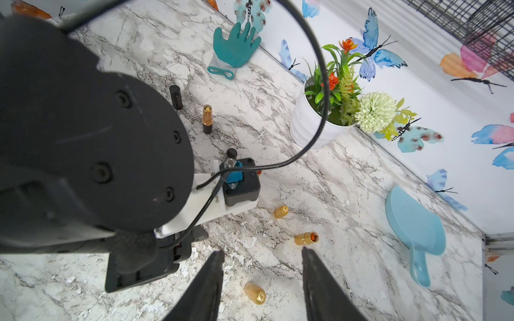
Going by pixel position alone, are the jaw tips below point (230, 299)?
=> No.
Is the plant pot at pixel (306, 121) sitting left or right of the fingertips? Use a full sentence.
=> To line up with the plant pot at pixel (306, 121), the gripper must shift right.
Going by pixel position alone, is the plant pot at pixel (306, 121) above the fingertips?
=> Yes.
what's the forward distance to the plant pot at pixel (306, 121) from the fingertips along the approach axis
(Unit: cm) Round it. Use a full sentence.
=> Along where the gripper points, the separation between its tips and the plant pot at pixel (306, 121) is 28 cm.
